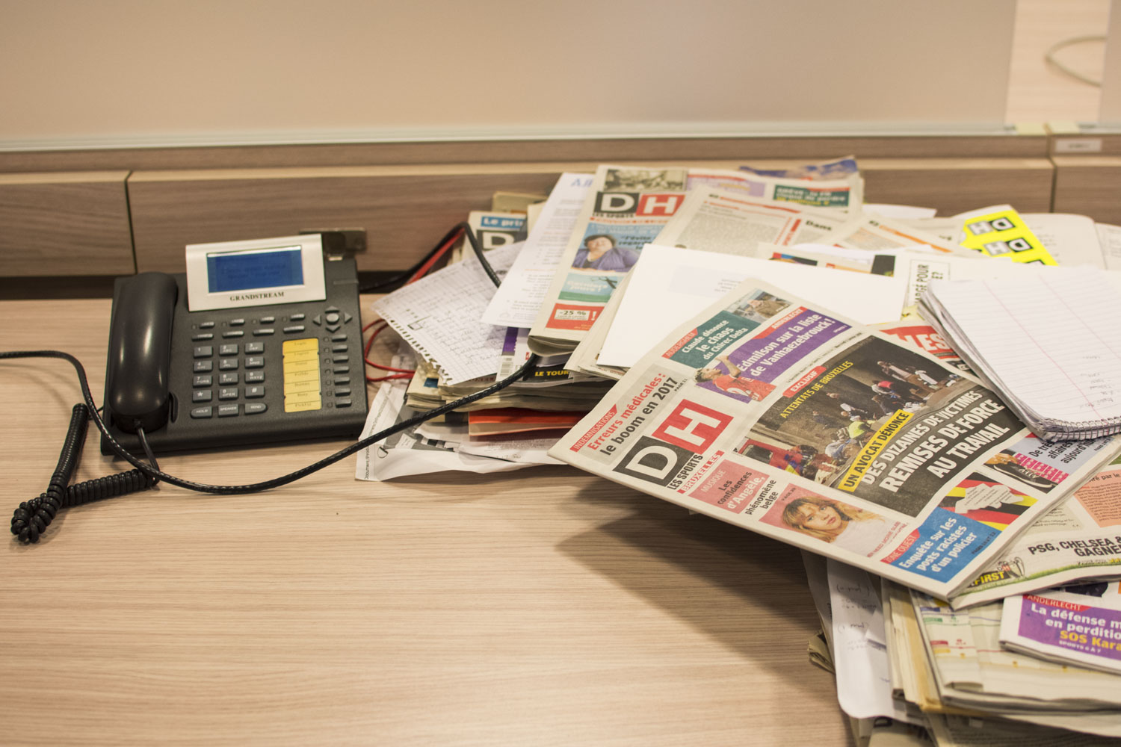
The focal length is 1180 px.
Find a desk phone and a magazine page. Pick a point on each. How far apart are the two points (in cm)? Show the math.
Desk phone: at (237, 349), depth: about 94.6 cm
Magazine page: at (637, 225), depth: about 104.0 cm
Difference across the image: about 34.5 cm
Depth difference = 104.0 - 94.6 = 9.4 cm
Distance = sqrt(difference across the image^2 + depth difference^2) = sqrt(34.5^2 + 9.4^2) = 35.8 cm
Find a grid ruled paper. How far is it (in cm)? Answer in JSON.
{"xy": [452, 316], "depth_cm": 99.0}
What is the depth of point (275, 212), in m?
1.135
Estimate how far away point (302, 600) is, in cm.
78.8
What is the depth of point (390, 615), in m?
0.778
